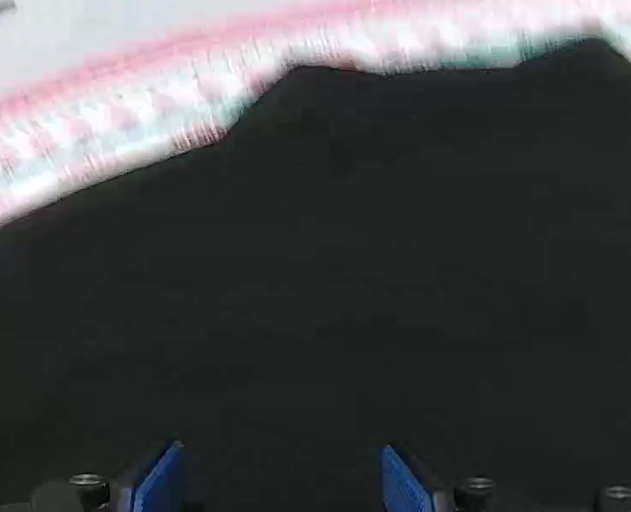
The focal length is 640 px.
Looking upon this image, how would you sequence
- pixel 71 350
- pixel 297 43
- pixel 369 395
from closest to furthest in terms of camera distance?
pixel 369 395
pixel 71 350
pixel 297 43

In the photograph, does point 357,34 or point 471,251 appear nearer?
point 471,251

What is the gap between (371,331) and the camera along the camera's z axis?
18.7 centimetres

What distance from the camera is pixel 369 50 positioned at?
36.6 centimetres

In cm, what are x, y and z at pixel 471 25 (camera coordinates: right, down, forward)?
(9.9, -14.7, 37.2)

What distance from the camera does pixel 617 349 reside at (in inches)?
6.12

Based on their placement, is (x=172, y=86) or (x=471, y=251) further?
(x=172, y=86)

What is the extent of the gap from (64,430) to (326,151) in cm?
15.2

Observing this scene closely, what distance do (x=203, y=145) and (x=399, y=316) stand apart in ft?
0.466

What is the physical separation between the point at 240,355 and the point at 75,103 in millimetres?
299

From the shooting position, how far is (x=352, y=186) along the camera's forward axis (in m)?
0.241

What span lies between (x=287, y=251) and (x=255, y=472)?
0.084m

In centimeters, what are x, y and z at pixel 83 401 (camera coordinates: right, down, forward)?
(-7.5, 4.7, 19.0)

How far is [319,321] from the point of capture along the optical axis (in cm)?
19.4

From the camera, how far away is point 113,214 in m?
0.259

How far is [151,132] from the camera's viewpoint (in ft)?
1.122

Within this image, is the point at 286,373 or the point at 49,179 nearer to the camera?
the point at 286,373

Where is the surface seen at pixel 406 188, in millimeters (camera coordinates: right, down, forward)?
(34, -26, 233)

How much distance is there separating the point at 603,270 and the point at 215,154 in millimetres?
172

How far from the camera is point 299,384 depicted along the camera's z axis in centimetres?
18.0

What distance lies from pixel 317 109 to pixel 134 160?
105 millimetres

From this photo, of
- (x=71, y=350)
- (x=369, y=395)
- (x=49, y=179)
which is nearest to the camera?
(x=369, y=395)

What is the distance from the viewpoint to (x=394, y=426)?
0.163 m
